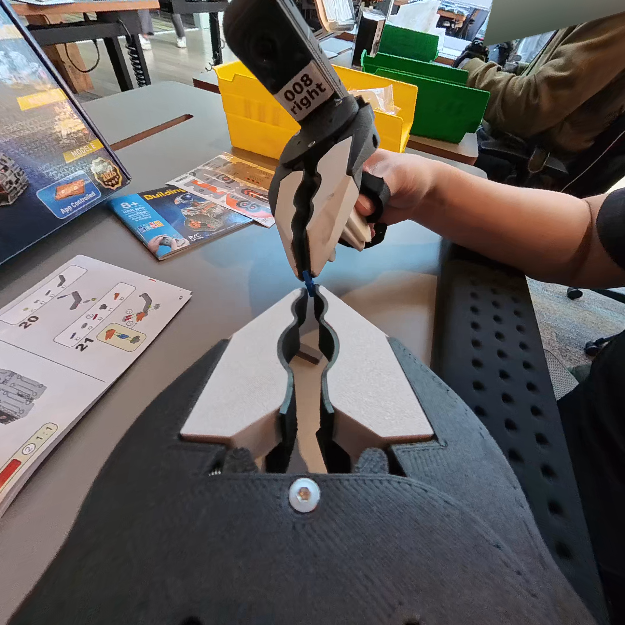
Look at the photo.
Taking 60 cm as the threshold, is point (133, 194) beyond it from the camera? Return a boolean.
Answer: false
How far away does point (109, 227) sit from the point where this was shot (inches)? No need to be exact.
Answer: 12 in
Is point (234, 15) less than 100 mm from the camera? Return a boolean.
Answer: false
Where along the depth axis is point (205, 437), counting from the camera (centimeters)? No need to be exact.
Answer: 6 cm
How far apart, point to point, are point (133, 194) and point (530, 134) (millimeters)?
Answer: 1021 mm
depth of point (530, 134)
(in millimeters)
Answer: 755 mm
